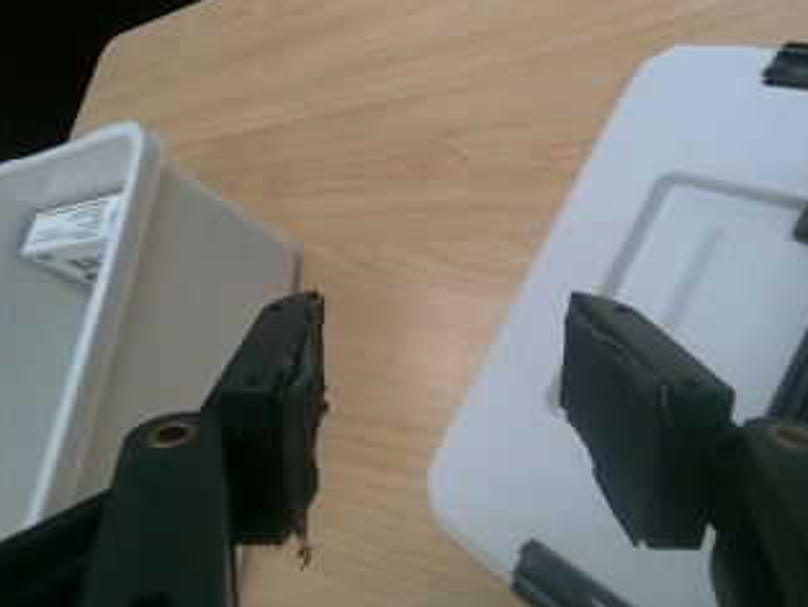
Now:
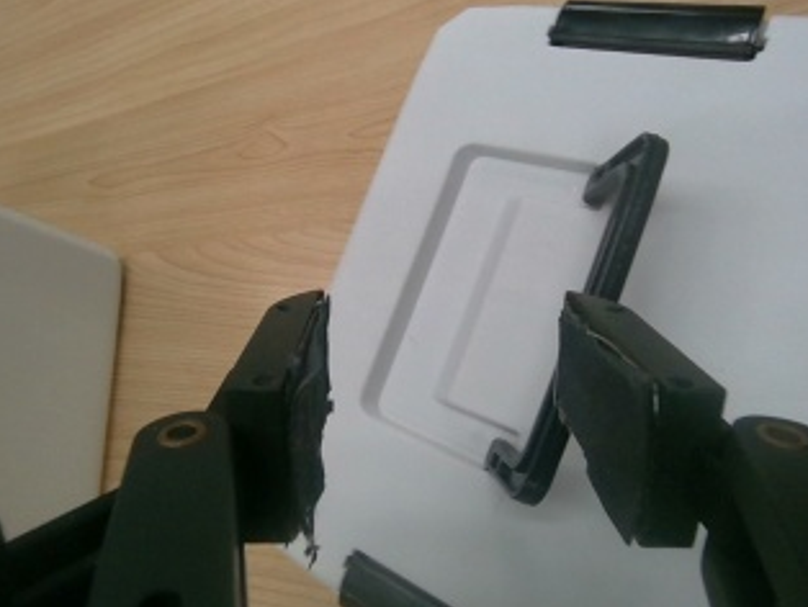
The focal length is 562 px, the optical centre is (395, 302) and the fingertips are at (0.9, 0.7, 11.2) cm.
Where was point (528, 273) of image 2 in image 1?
[731, 300]
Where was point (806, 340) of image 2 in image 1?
out of view
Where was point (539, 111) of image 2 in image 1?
[749, 147]
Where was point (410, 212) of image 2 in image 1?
[605, 231]
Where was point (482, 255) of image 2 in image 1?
[679, 279]
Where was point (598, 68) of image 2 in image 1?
out of view
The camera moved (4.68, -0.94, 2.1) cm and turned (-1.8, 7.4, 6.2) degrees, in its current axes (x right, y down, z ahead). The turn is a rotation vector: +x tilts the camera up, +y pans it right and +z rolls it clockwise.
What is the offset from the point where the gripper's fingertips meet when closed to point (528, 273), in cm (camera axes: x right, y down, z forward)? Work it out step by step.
In image 1: (731, 300)
Lens distortion: small
Corrected for the turn = (731, 300) rotated by (1.8, -7.4, -6.2) degrees = (637, 253)
Shift in x = 637 - 528 = 109 px
Pixels from centre = 637 - 395 = 242 px
Depth = (focal length · move right - pixels from centre · move ahead) / shift = (562 · 4.68 - 242 · 2.1) / 109 = (2630.16 - 508.2) / 109 = 2121.96 / 109 = 19.5 cm
Right of the camera = (x - centre x) · depth / focal length = (528 - 395) · 19.5 / 562 = 4.6 cm
Down from the camera = (y - centre y) · depth / focal length = (273 - 302) · 19.5 / 562 = -1.0 cm
From the fingertips = (right, down, depth) - fingertips = (4.6, -1.0, 19.5) - (0.9, 0.7, 11.2) = (3.7, -1.7, 8.3) cm
Between the fingers? no
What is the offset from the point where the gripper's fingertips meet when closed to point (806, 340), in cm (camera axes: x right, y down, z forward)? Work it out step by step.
In image 1: out of view, so can't triangulate
Depth ≈ 16.4 cm
Right of the camera ≈ 12.2 cm
Down from the camera ≈ 1.1 cm
From the fingertips = (right, down, depth) - fingertips = (12.2, 1.1, 16.4) - (0.9, 0.7, 11.2) = (11.3, 0.4, 5.2) cm
Between the fingers? no
